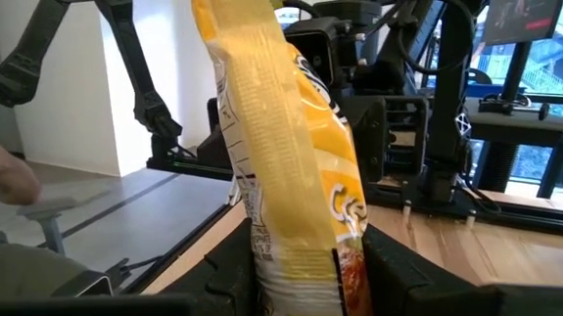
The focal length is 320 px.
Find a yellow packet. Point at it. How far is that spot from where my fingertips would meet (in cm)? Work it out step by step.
Where the fingertips would meet: at (302, 231), depth ~ 10.9 cm
Yellow packet: at (295, 275), depth ~ 7.6 cm
Ahead = object depth - fingertip depth = 7.6 - 10.9 = -3.3 cm
Right of the fingertips ~ -0.5 cm
Down from the fingertips ~ 0.5 cm
Total distance = sqrt(ahead**2 + right**2 + down**2) = sqrt((-3.3)**2 + (-0.5)**2 + 0.5**2) = 3.4 cm
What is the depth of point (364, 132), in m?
0.21
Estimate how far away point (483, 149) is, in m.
1.47
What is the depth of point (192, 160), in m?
0.79
